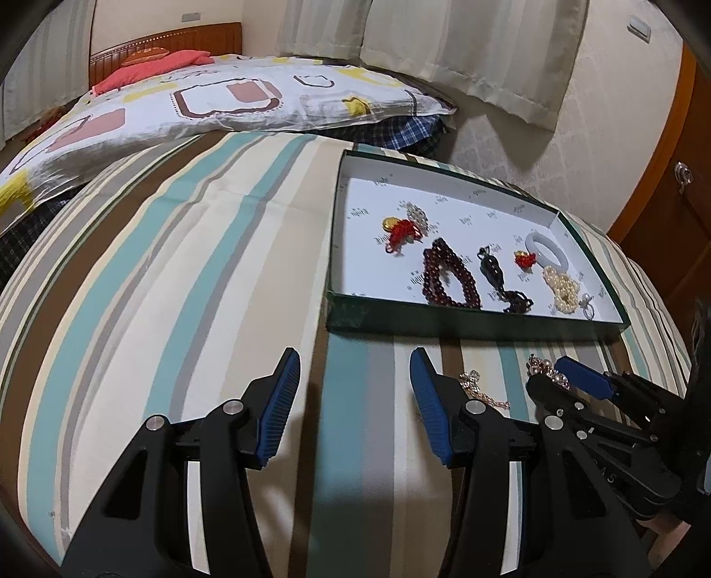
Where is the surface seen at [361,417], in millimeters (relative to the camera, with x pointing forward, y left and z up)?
(137, -3, -70)

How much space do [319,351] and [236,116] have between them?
526mm

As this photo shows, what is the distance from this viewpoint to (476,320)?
0.161m

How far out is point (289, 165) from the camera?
305 mm

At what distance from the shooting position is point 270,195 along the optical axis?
0.255 m

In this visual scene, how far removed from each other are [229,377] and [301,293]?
75mm

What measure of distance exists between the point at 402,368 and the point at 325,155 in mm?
296

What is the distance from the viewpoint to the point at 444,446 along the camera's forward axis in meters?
0.067

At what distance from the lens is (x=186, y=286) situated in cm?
16.8

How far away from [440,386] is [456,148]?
1.092m

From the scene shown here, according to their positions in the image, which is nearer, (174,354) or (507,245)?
(174,354)

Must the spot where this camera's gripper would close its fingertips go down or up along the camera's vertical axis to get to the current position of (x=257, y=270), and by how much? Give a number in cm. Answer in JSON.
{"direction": "up", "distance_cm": 4.7}

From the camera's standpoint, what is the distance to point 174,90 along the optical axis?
17.72 inches

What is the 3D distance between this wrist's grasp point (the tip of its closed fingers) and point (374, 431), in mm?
44

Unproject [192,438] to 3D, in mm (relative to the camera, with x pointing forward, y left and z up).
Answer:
(64, 50, -47)

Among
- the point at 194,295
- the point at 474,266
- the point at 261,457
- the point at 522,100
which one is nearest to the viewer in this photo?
the point at 261,457

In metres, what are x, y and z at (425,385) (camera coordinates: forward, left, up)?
(0.098, -0.027, -0.037)

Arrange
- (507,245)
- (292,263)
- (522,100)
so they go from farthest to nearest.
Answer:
(522,100)
(507,245)
(292,263)

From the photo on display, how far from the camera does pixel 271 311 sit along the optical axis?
0.170 metres

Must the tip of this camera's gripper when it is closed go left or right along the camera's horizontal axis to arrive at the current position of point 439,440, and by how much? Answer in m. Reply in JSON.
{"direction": "right", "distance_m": 0.026}

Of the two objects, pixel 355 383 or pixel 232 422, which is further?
pixel 355 383

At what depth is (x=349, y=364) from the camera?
0.513 ft

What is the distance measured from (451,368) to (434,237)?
0.136m

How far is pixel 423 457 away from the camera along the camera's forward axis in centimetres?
12.5

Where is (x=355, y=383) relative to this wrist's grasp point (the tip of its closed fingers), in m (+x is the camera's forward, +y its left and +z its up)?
(0.019, 0.000, -0.020)

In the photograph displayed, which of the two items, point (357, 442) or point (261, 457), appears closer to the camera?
point (261, 457)

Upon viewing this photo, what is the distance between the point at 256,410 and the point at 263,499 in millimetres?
68
